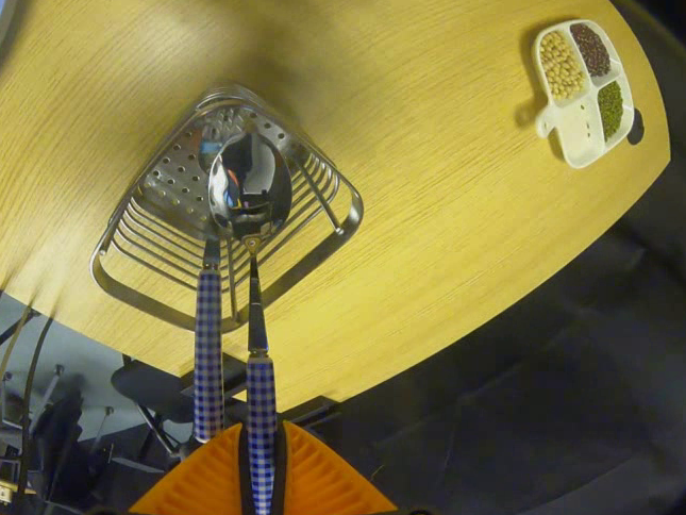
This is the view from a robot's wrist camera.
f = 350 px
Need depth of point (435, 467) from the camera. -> around 23.2 in
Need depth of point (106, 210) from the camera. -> around 7.7 in
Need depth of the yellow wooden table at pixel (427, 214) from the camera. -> around 11.2 in
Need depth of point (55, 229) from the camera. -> around 7.3 in
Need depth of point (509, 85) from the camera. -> around 8.6 in
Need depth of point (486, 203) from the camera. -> around 11.6 in
